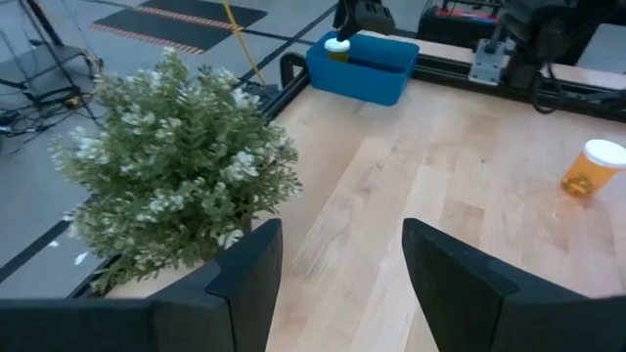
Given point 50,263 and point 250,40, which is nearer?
point 50,263

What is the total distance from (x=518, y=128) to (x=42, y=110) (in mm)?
2702

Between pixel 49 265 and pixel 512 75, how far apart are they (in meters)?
1.751

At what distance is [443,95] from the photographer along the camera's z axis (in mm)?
581

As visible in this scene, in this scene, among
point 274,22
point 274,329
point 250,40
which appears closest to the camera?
point 274,329

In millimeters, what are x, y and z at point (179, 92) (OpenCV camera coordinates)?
(-89, -57, 207)

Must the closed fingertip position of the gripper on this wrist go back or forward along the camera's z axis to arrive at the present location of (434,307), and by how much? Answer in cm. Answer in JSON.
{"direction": "back", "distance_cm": 2.5}

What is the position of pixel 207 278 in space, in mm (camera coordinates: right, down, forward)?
(-23, 21, 66)

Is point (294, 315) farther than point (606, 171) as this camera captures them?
No

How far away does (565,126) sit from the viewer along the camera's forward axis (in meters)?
0.510

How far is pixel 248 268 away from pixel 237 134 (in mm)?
184

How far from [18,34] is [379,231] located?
3597 millimetres

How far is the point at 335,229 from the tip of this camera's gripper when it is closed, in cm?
28.2

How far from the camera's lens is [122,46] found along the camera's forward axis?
2.684m

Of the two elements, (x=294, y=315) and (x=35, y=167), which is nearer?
(x=294, y=315)

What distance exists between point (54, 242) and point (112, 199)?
5.179 feet

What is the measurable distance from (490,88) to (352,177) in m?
0.335

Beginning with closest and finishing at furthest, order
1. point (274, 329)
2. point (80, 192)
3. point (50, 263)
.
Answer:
1. point (274, 329)
2. point (50, 263)
3. point (80, 192)

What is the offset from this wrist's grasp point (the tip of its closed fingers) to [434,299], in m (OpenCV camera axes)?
(0.022, 0.013, -0.025)

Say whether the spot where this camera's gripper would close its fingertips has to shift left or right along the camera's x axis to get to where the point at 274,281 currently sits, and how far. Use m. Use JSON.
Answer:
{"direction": "left", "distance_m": 0.022}

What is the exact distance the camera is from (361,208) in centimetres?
40.8

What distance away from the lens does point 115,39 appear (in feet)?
9.123

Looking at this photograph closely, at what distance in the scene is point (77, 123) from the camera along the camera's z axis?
198.9 centimetres

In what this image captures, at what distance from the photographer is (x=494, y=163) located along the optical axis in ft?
1.503

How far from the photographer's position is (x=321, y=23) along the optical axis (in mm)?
2892

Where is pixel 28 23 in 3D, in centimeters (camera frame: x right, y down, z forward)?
(-242.6, -131.1, 265.8)

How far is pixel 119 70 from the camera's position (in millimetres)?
2391
